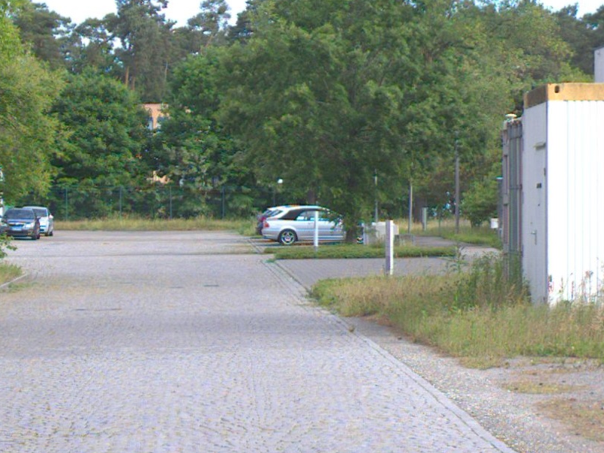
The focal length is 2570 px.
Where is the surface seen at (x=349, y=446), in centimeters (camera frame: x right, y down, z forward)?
(30, 136, 1594)

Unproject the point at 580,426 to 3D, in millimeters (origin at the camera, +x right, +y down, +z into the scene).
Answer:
(1903, 1361, 17644)

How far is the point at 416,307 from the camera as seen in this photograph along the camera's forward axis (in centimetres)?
3274

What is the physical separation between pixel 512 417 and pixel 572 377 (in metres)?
4.06

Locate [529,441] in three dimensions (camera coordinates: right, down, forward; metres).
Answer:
(1.44, 1.35, 16.32)

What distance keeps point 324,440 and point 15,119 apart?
40017 millimetres

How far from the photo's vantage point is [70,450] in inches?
620

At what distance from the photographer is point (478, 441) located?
1637 cm

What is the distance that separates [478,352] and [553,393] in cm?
511

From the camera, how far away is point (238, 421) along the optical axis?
17.8 meters

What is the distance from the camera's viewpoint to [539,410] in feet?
61.7

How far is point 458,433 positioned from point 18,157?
41.0 metres

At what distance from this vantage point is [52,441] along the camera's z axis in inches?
648

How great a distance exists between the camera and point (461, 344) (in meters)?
26.7

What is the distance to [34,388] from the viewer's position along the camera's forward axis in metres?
21.3

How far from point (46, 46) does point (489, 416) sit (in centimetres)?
3127

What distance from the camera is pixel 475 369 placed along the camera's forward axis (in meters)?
23.5
